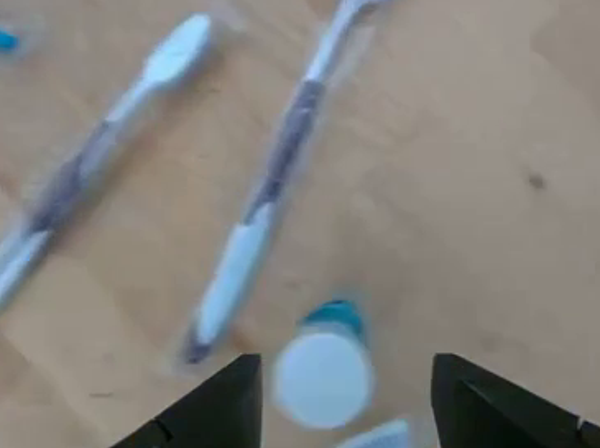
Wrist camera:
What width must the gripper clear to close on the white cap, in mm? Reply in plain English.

I'd say 25 millimeters.

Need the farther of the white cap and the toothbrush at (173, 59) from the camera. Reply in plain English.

That would be the toothbrush.

